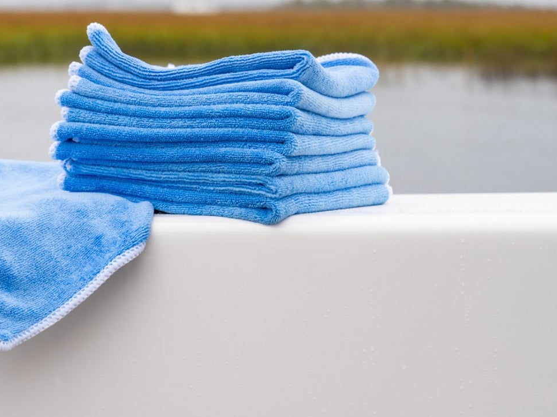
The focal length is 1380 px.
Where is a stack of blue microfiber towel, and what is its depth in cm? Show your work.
Position in the image: (220, 131)
Edges: (55, 124), (373, 142)
Size in the image = sqrt((373 - 55)**2 + (142 - 124)**2) = 319 px
Real size ~ 25.0 cm
Distance = focal length * real size / size in the image = 1380 * 25.0 / 319 = 108.2 cm
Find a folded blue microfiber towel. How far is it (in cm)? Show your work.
Position in the image: (260, 206)
Edges: (65, 187), (385, 202)
Size in the image = sqrt((385 - 65)**2 + (202 - 187)**2) = 320 px
Real size ~ 25.0 cm
Distance = focal length * real size / size in the image = 1380 * 25.0 / 320 = 107.8 cm
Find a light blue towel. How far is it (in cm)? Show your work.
Position in the image: (223, 185)
Edges: (66, 187), (386, 182)
Size in the image = sqrt((386 - 66)**2 + (187 - 182)**2) = 320 px
Real size ~ 25.3 cm
Distance = focal length * real size / size in the image = 1380 * 25.3 / 320 = 109.1 cm
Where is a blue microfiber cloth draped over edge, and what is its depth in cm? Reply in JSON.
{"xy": [13, 240], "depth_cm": 102.3}
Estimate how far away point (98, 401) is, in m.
1.05
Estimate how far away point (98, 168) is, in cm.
111.9
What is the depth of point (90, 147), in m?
1.12
